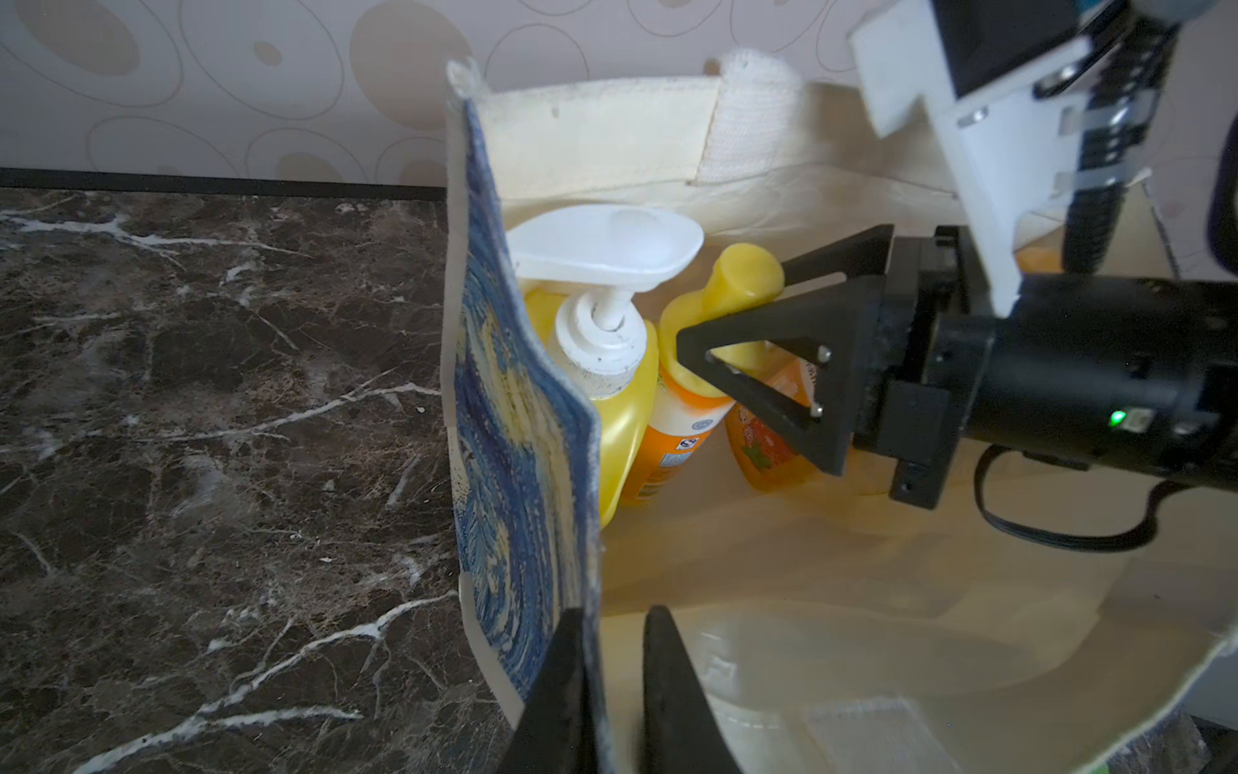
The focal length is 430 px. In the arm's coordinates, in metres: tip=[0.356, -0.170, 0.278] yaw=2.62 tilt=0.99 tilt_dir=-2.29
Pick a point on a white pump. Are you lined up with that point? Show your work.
White pump: at (616, 248)
Spot straight below the gripper: (510, 631)
Gap right in the image ≈ -0.005 m (measured in the arm's xy plane; from this camera angle, the point appears right of the landing spot)
Gap up in the image ≈ 0.083 m
Image right, in the arm's axes = (cos(yaw), sin(yaw)) = (cos(2.62), sin(2.62)) = (-0.867, 0.498)
Image up, in the arm's axes = (-sin(yaw), cos(yaw)) = (-0.498, -0.867)
Move = gap right × image right + gap up × image up = -0.005 × (-0.867, 0.498) + 0.083 × (-0.498, -0.867) = (-0.037, -0.074) m
New position = tip + move = (0.356, -0.170) + (-0.037, -0.074) = (0.319, -0.244) m
Length of the move = √((-0.037)² + (-0.074)²) = 0.083 m
Lined up (within 0.02 m)? 0.083 ≥ 0.02, so no
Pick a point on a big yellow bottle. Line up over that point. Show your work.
Big yellow bottle: at (745, 280)
Spot straight below the gripper: (510, 631)
Gap right in the image ≈ 0.058 m
Gap up in the image ≈ 0.115 m
Image right, in the arm's axes = (cos(yaw), sin(yaw)) = (cos(2.62), sin(2.62)) = (-0.867, 0.498)
Image up, in the arm's axes = (-sin(yaw), cos(yaw)) = (-0.498, -0.867)
Move = gap right × image right + gap up × image up = 0.058 × (-0.867, 0.498) + 0.115 × (-0.498, -0.867) = (-0.108, -0.071) m
New position = tip + move = (0.356, -0.170) + (-0.108, -0.071) = (0.248, -0.241) m
Length of the move = √((-0.108)² + (-0.071)²) = 0.129 m
Lined up to begin with (within 0.02 m)? 0.129 ≥ 0.02, so no
